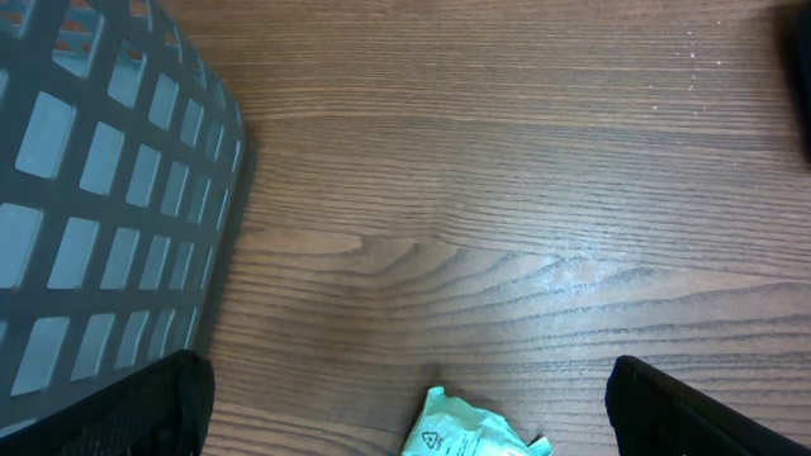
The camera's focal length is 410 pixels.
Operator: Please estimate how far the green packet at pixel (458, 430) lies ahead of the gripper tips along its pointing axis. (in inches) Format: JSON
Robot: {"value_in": 3.5}
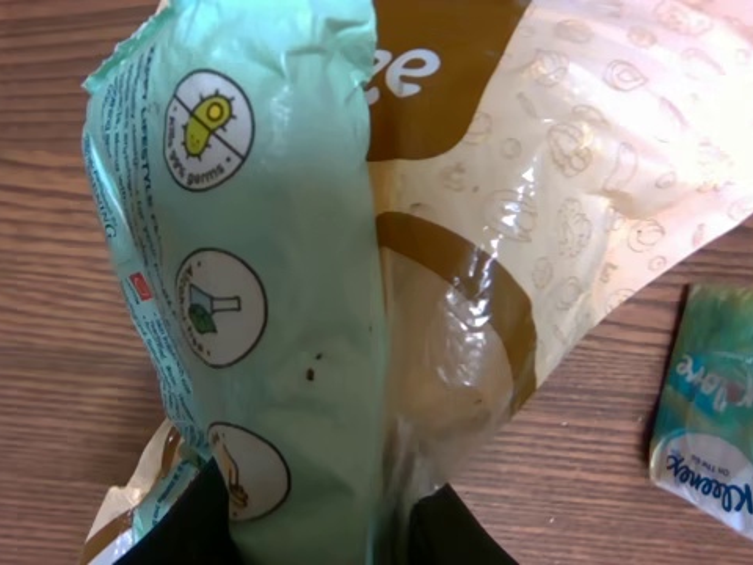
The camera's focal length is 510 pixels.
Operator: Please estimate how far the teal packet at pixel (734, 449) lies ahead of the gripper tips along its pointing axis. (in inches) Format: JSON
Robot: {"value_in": 1.9}
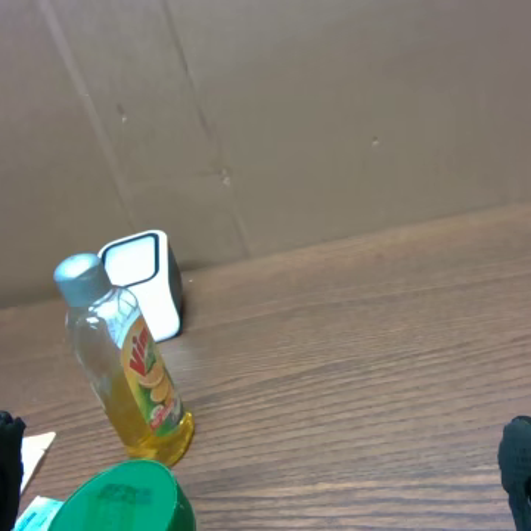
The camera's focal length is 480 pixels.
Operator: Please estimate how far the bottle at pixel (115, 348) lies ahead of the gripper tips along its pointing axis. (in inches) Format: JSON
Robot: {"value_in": 7.5}
